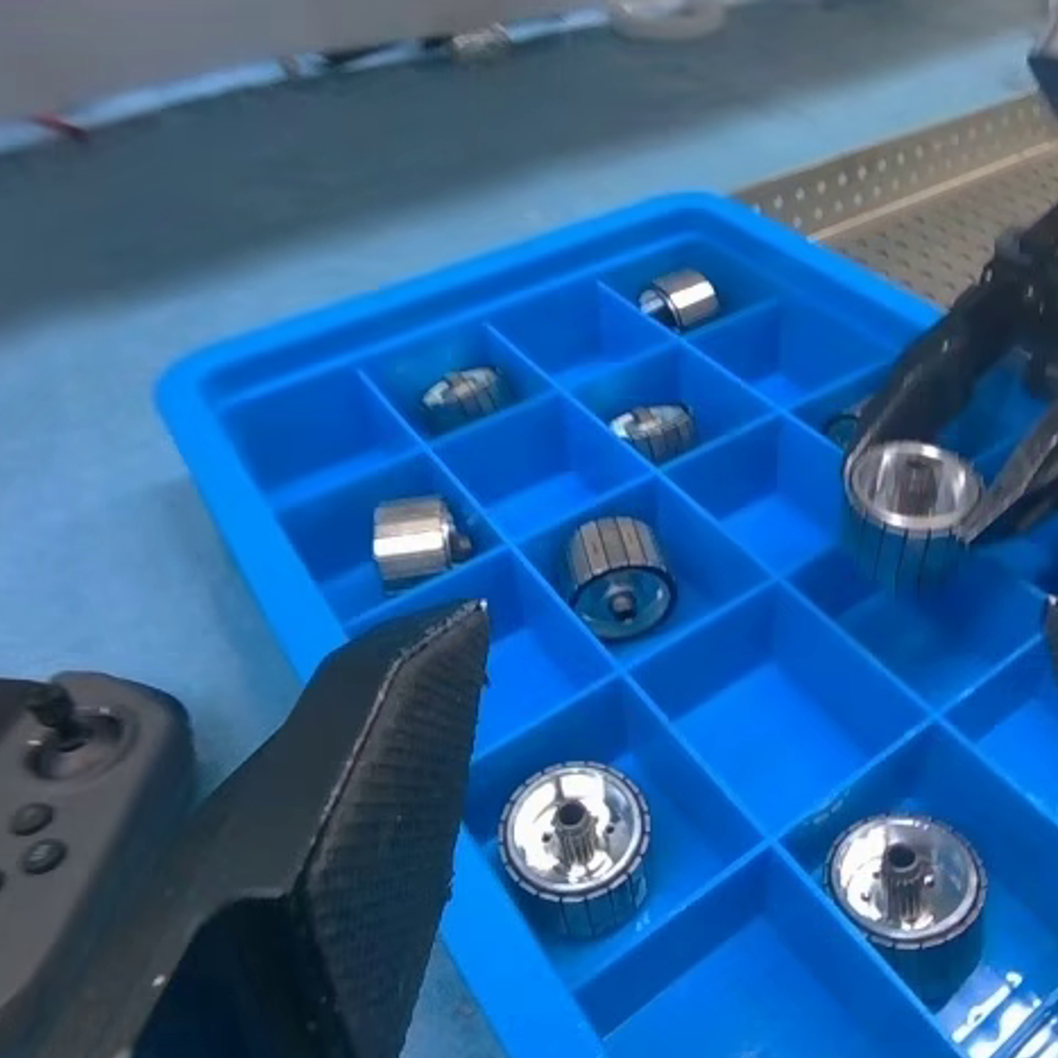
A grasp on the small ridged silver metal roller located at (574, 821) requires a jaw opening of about 0.03 m.
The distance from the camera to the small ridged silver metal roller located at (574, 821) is 0.20 m.
